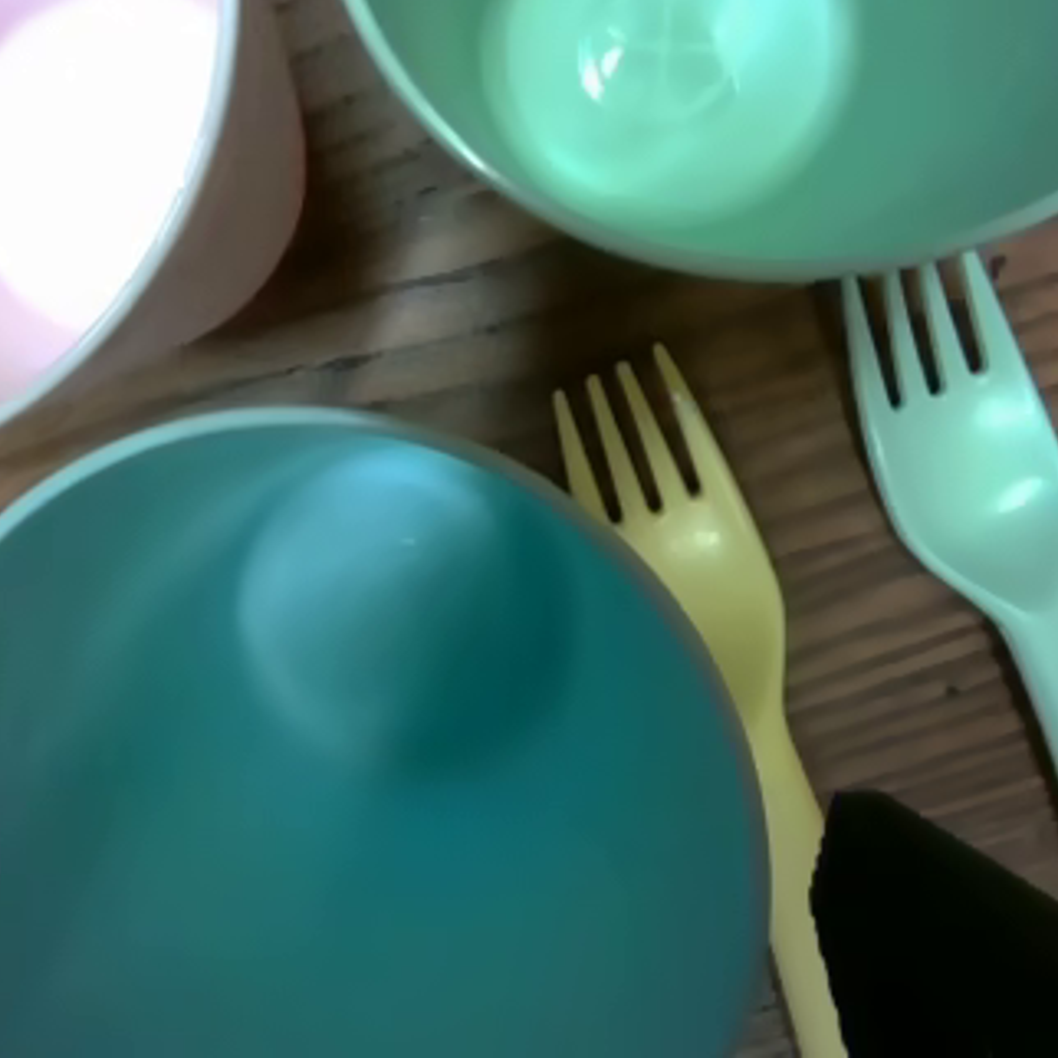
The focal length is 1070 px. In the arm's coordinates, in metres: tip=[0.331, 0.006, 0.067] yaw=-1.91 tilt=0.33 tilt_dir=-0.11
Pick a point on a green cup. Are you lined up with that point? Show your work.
Green cup: at (826, 41)
Where the gripper would land: (421, 642)
Gap right in the image ≈ 0.059 m
Gap up in the image ≈ 0.090 m
Image right, in the arm's axes = (cos(yaw), sin(yaw)) = (cos(-1.91), sin(-1.91)) = (-0.333, -0.943)
Image up, in the arm's axes = (-sin(yaw), cos(yaw)) = (0.943, -0.333)
Move = gap right × image right + gap up × image up = 0.059 × (-0.333, -0.943) + 0.090 × (0.943, -0.333) = (0.065, -0.086) m
Target = tip + move = (0.331, 0.006) + (0.065, -0.086) = (0.396, -0.080) m
Length of the move = √(0.065² + (-0.086)²) = 0.108 m
Lined up (within 0.02 m)? 0.108 ≥ 0.02, so no
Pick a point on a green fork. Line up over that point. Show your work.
Green fork: at (1003, 586)
Where the gripper would land: (421, 642)
Gap right in the image ≈ 0.084 m
Gap up in the image ≈ 0.012 m
Image right, in the arm's axes = (cos(yaw), sin(yaw)) = (cos(-1.91), sin(-1.91)) = (-0.333, -0.943)
Image up, in the arm's axes = (-sin(yaw), cos(yaw)) = (0.943, -0.333)
Move = gap right × image right + gap up × image up = 0.084 × (-0.333, -0.943) + 0.012 × (0.943, -0.333) = (-0.017, -0.083) m
Target = tip + move = (0.331, 0.006) + (-0.017, -0.083) = (0.314, -0.077) m
Length of the move = √((-0.017)² + (-0.083)²) = 0.085 m
Lined up before the move (within 0.02 m)? 0.085 ≥ 0.02, so no
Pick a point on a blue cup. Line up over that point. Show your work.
Blue cup: at (326, 747)
Where the gripper would land: (421, 642)
Gap right in the image ≈ -0.014 m
Gap up in the image ≈ -0.015 m
Image right, in the arm's axes = (cos(yaw), sin(yaw)) = (cos(-1.91), sin(-1.91)) = (-0.333, -0.943)
Image up, in the arm's axes = (-sin(yaw), cos(yaw)) = (0.943, -0.333)
Move = gap right × image right + gap up × image up = -0.014 × (-0.333, -0.943) + (-0.015) × (0.943, -0.333) = (-0.009, 0.018) m
Target = tip + move = (0.331, 0.006) + (-0.009, 0.018) = (0.322, 0.024) m
Length of the move = √((-0.009)² + 0.018²) = 0.02012 m
Lined up before the move (within 0.02 m)? 0.02012 ≥ 0.02, so no
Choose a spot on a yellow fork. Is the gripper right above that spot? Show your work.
Yellow fork: at (717, 560)
Where the gripper would land: (421, 642)
Gap right in the image ≈ 0.045 m
Gap up in the image ≈ 0.014 m
Image right, in the arm's axes = (cos(yaw), sin(yaw)) = (cos(-1.91), sin(-1.91)) = (-0.333, -0.943)
Image up, in the arm's axes = (-sin(yaw), cos(yaw)) = (0.943, -0.333)
Move = gap right × image right + gap up × image up = 0.045 × (-0.333, -0.943) + 0.014 × (0.943, -0.333) = (-0.002, -0.047) m
Target = tip + move = (0.331, 0.006) + (-0.002, -0.047) = (0.329, -0.041) m
Length of the move = √((-0.002)² + (-0.047)²) = 0.047 m
Lined up (within 0.02 m)? 0.047 ≥ 0.02, so no
